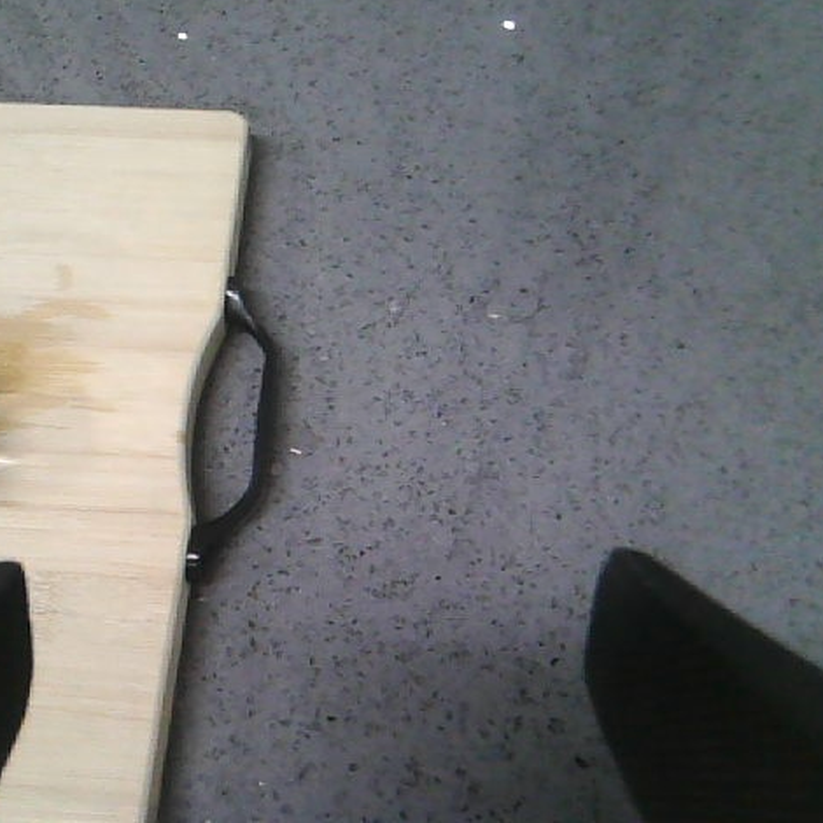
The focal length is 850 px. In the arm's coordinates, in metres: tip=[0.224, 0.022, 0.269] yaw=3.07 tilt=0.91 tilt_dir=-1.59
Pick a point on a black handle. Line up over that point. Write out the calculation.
Black handle: at (207, 534)
Going straight down, the gripper lands at: (363, 770)
Offset right in the image ≈ -0.045 m
Offset up in the image ≈ 0.067 m
Image right, in the arm's axes = (cos(yaw), sin(yaw)) = (cos(3.07), sin(3.07)) = (-0.997, 0.072)
Image up, in the arm's axes = (-sin(yaw), cos(yaw)) = (-0.072, -0.997)
Move = offset right × image right + offset up × image up = -0.045 × (-0.997, 0.072) + 0.067 × (-0.072, -0.997) = (0.040, -0.070) m
Goal = tip + move = (0.224, 0.022) + (0.040, -0.070) = (0.264, -0.048) m
Length of the move = √(0.040² + (-0.070)²) = 0.081 m
Lined up already (within 0.02 m)? 0.081 ≥ 0.02, so no
